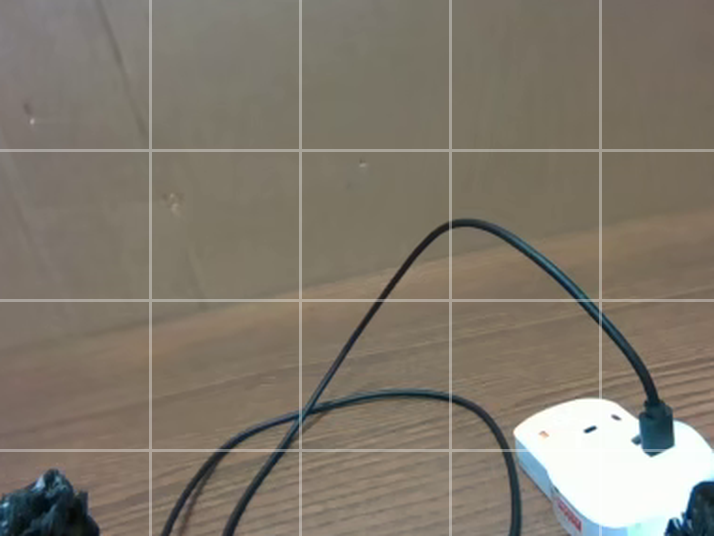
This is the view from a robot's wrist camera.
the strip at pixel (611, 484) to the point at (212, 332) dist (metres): 0.430
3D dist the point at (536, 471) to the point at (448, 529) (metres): 0.057
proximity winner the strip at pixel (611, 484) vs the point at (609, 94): strip at pixel (611, 484)
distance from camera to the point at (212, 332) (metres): 0.601
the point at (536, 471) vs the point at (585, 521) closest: point at (585, 521)
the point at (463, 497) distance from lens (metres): 0.334
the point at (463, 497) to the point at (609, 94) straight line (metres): 0.428
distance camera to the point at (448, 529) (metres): 0.315
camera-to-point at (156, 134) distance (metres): 0.592
